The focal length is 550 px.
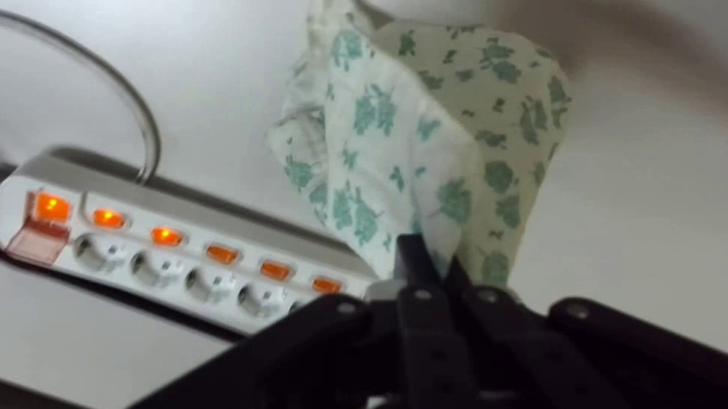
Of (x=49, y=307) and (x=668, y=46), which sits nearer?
(x=668, y=46)

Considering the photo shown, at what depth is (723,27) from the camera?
37.1 cm

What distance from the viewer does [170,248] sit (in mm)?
402

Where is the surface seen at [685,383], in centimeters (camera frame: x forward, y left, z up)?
(10.5, -5.9, -3.3)

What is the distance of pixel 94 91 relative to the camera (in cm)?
38.4

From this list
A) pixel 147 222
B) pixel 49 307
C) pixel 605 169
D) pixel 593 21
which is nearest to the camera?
pixel 593 21

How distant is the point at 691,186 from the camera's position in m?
0.431

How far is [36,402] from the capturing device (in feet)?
1.765

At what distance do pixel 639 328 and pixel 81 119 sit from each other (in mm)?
394

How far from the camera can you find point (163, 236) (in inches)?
15.71

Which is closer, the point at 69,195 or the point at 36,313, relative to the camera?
the point at 69,195

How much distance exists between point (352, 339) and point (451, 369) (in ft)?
0.091

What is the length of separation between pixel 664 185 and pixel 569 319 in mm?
360

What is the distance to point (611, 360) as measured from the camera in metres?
0.115

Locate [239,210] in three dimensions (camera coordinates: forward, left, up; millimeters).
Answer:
(440, 101, -5)

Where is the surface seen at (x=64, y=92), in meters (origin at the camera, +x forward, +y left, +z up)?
(0.384, 0.216, 0.081)

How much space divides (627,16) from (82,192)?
0.384m

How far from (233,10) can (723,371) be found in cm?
33.8

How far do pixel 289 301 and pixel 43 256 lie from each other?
186 millimetres

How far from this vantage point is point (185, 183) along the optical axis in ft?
1.396

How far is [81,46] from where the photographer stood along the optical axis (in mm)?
368

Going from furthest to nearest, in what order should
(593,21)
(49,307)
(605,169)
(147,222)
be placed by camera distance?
1. (49,307)
2. (605,169)
3. (147,222)
4. (593,21)
